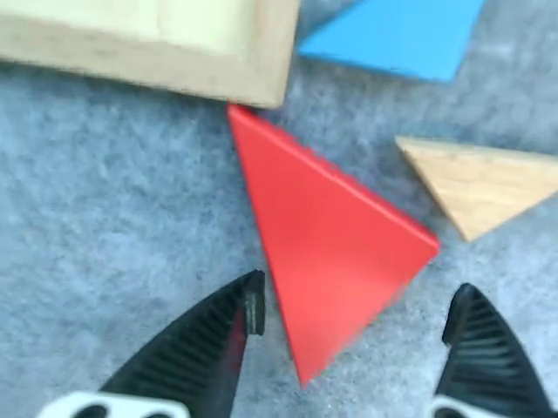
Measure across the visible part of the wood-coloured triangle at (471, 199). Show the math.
Actual span ≈ 2.5 cm
Endpoints: (466, 240), (478, 146)
Apparent span = √((478 - 466)² + (240 - 146)²) = 95 px
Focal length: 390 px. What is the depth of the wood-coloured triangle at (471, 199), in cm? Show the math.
Depth = focal length · actual span / apparent span = 390 · 2.5 / 95 = 10.3 cm
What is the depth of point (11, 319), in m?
0.13
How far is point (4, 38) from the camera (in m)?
0.09
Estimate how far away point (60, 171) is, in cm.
10.6
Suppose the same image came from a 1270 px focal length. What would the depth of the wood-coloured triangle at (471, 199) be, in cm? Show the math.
Depth = focal length · actual span / apparent span = 1270 · 2.5 / 95 = 33.4 cm
